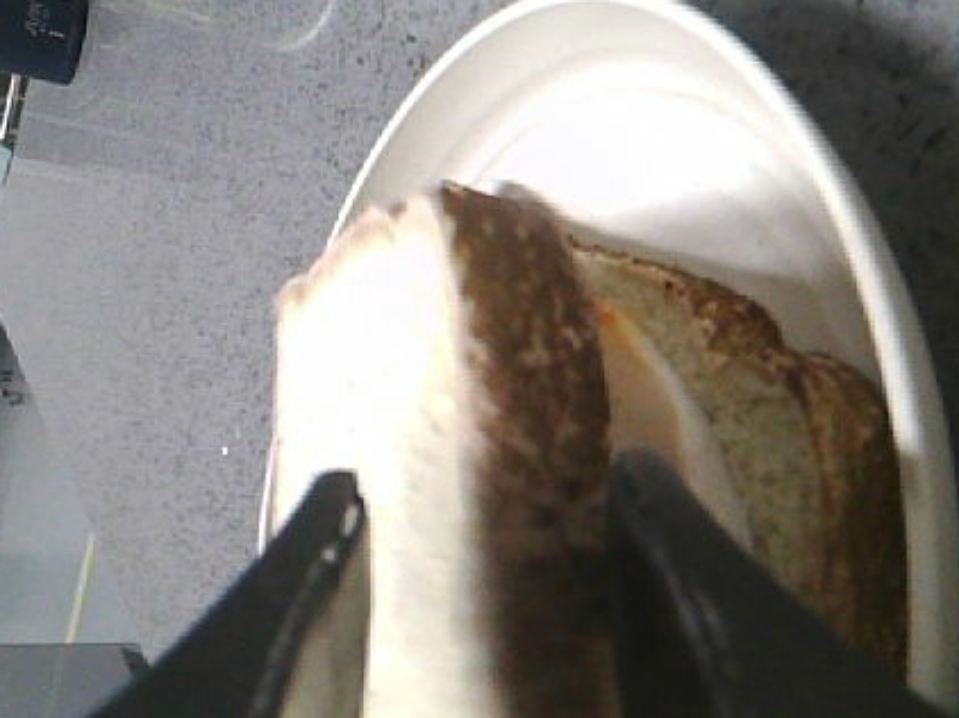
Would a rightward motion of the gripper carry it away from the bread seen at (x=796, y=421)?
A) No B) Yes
A

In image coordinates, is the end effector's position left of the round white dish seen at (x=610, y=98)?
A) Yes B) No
A

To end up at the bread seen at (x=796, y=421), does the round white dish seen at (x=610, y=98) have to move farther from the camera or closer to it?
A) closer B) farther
A

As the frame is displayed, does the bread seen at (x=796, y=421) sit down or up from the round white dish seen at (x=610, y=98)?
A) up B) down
B

